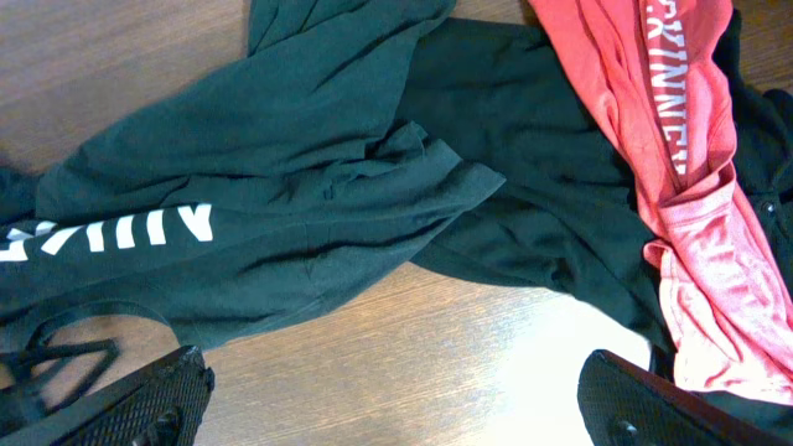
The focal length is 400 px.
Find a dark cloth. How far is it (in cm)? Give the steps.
Position in the image: (260, 190)
Edges: (170, 99), (336, 306)
Apparent size = √((336 - 170)² + (306 - 99)²) = 265 px
True size ≈ 27.5 cm
Depth = focal length · true size / apparent size = 400 · 27.5 / 265 = 41.5 cm
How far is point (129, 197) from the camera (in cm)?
41.6
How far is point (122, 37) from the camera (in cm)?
46.5
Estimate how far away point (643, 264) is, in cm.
37.7
